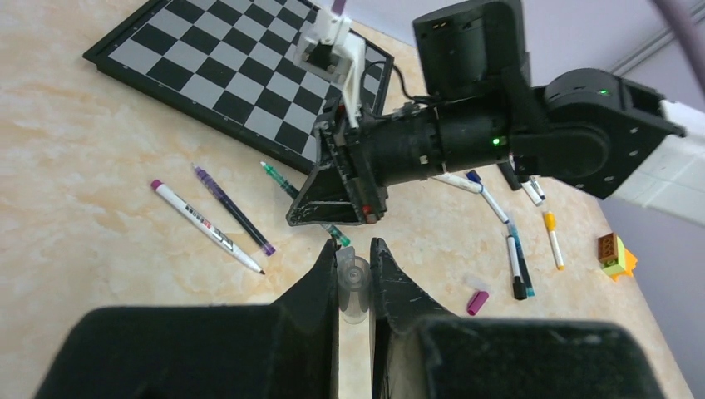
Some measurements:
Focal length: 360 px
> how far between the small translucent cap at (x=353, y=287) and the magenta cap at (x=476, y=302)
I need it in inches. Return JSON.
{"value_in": 15.4}
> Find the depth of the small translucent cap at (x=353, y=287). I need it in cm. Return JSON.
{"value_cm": 11.8}
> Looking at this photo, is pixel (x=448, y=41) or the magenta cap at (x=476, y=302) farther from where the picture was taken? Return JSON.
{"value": "magenta cap at (x=476, y=302)"}
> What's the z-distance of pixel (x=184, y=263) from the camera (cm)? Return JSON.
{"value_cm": 31.9}
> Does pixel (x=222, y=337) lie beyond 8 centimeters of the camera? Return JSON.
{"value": false}
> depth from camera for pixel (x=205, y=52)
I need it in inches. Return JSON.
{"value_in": 16.5}
